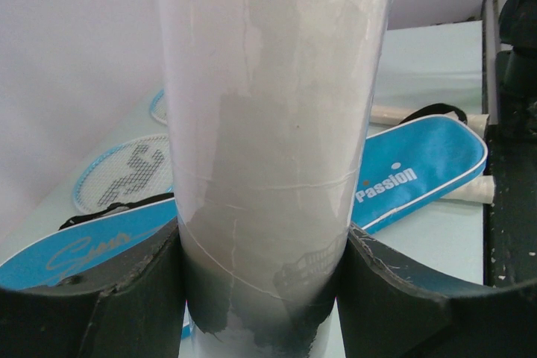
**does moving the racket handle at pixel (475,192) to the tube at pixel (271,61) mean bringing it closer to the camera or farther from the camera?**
closer

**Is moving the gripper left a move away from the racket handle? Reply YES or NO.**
YES

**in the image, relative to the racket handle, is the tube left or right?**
left

